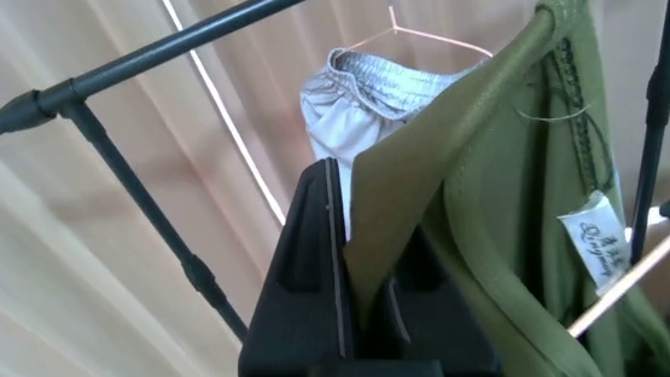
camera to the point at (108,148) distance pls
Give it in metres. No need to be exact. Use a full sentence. Seen from the camera, the point at (108,148) lies at a depth of 0.44 metres.
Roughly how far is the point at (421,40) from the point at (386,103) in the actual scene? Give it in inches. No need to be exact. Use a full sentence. The Euclidean distance from the point at (421,40) to the point at (386,103) measures 13 inches.
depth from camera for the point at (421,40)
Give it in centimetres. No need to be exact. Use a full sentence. The point at (421,40) lies at roughly 79 centimetres from the camera.
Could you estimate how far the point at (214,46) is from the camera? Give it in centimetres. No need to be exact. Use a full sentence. The camera is separated from the point at (214,46) by 66 centimetres.
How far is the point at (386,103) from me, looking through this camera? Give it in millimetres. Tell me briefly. The depth of the point at (386,103) is 519 millimetres.
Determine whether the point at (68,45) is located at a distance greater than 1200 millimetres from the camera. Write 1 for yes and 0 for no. 0
